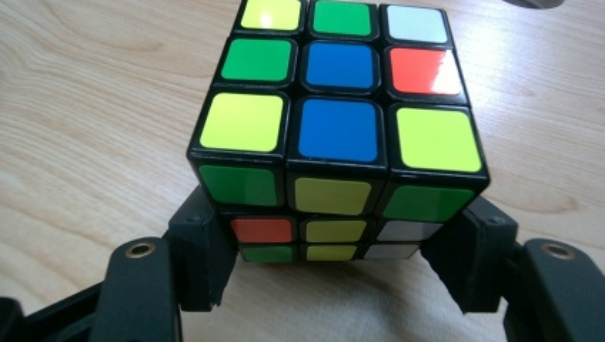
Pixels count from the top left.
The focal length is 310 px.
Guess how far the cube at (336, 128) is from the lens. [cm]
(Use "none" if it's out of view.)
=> Roughly 5.5 cm
